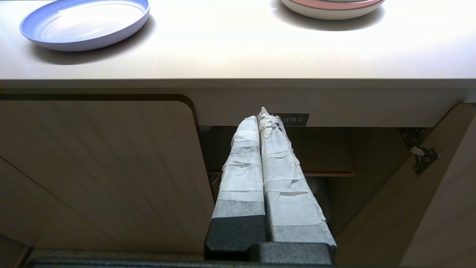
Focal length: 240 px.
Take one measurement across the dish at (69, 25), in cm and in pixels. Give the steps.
Real span ≈ 17.9 cm
Endpoints: (20, 25), (142, 25)
Span in pixels = 142 − 20 = 122 px
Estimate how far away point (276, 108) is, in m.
0.365
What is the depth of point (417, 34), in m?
0.369
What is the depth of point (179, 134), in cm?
40.6
